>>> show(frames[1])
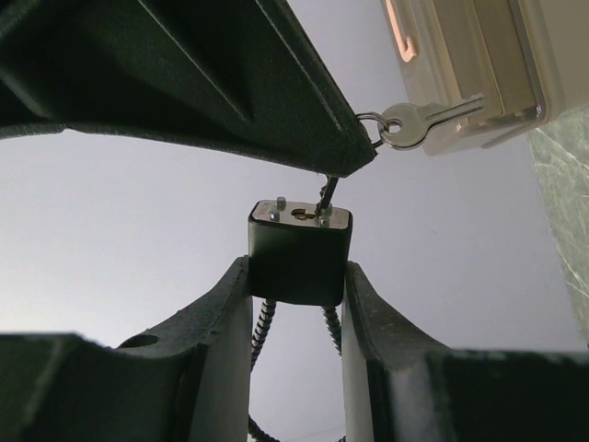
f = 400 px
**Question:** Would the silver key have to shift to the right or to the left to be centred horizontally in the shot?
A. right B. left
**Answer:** B. left

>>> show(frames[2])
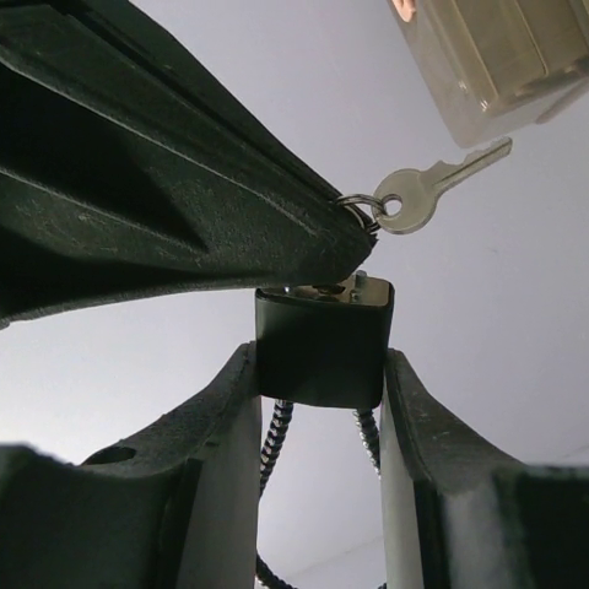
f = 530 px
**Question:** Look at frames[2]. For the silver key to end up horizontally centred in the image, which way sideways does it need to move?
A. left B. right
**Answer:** A. left

